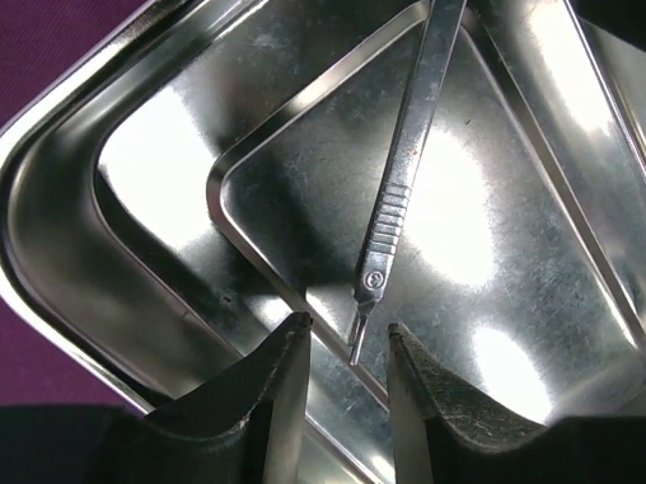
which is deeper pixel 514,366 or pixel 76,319 Pixel 514,366
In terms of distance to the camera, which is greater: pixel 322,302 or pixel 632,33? Pixel 322,302
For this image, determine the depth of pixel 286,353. 109 millimetres
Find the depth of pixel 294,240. 152 millimetres
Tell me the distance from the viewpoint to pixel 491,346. 172 millimetres
